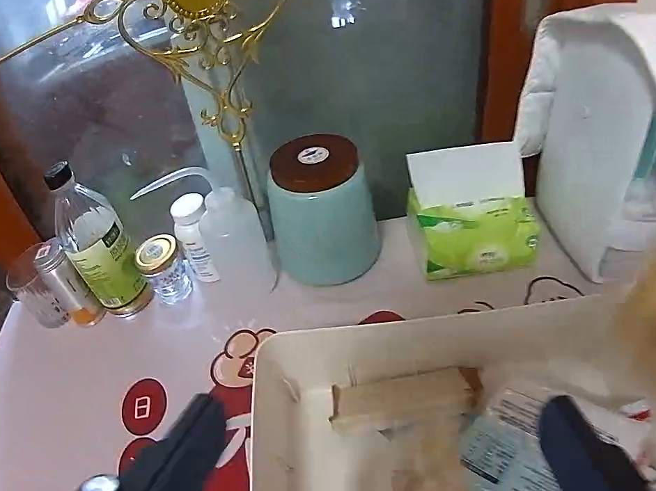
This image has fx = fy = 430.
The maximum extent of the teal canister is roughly 15.8cm.
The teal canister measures 10.0cm across.
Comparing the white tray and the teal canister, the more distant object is the teal canister.
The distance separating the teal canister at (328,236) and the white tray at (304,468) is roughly 21.8cm.
